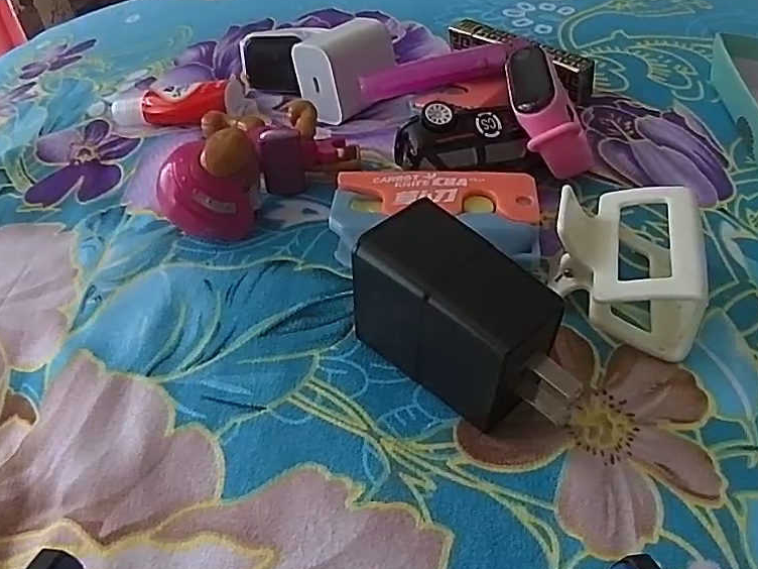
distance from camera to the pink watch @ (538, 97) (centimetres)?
19.8 cm.
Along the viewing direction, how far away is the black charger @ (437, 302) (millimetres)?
148 mm.
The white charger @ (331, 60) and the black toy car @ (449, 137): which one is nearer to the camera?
The black toy car.
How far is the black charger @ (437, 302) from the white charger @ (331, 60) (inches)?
6.5 in.
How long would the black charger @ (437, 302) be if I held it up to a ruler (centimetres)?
6.9 cm.
